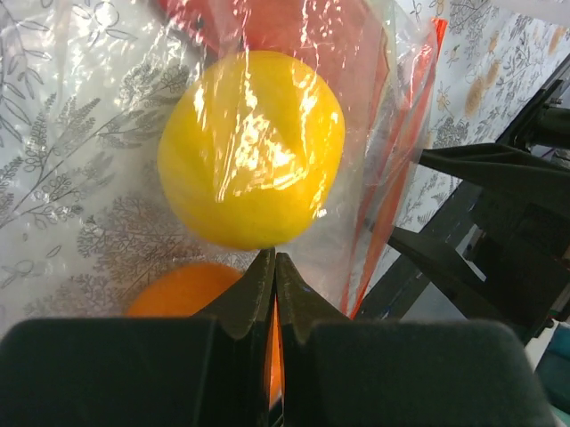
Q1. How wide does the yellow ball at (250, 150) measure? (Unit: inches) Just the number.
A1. 2.7

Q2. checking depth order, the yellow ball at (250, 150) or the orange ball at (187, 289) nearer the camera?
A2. yellow ball

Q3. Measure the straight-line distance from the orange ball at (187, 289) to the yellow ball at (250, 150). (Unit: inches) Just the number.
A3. 2.6

